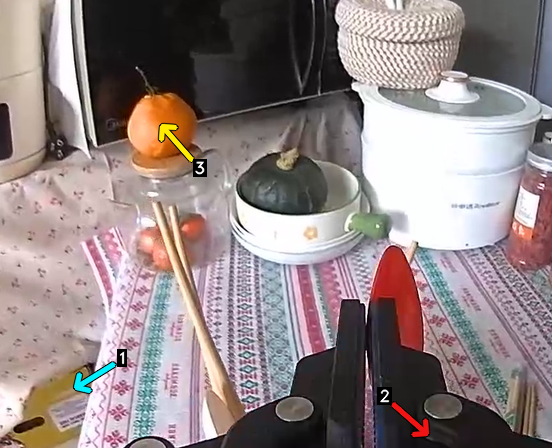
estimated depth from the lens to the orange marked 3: 517 millimetres
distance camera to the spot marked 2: 75 millimetres
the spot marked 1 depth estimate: 670 millimetres
